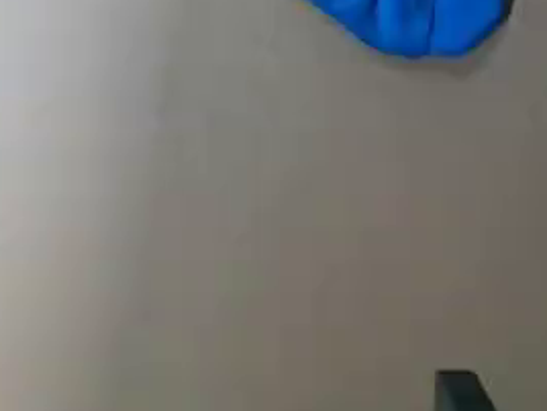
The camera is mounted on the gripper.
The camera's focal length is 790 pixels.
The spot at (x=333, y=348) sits 0.65 metres from the camera.
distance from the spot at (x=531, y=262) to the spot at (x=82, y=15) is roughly 0.39 metres
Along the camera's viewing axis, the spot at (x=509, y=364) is 0.65 metres out.
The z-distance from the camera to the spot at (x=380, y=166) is 0.59 metres.
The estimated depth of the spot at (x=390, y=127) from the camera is 0.58 metres.
